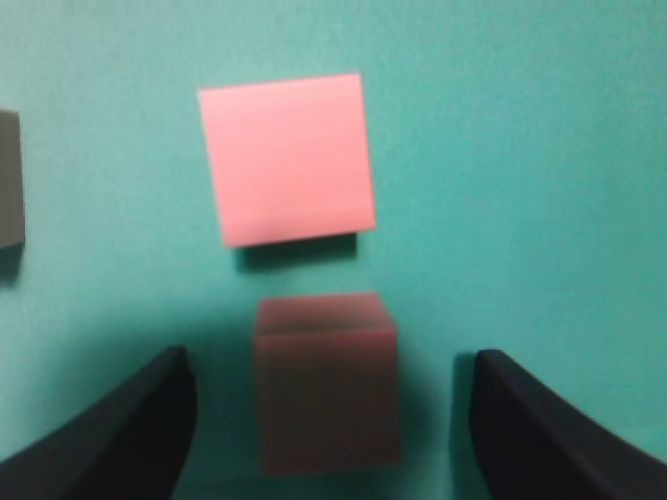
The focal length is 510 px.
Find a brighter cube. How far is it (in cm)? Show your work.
Location: (287, 158)
Endpoints: (279, 81), (297, 239)
Apparent size = √((297 - 279)² + (239 - 81)²) = 159 px
Real size ≈ 3.0 cm
Distance from the camera = focal length × real size / apparent size = 510 × 3.0 / 159 = 9.6 cm
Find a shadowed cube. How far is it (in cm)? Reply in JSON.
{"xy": [328, 380], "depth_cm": 10.3}
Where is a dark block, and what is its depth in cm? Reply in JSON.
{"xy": [8, 192], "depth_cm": 11.4}
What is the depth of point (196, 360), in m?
0.130
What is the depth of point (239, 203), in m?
0.097
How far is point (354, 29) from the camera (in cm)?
12.3
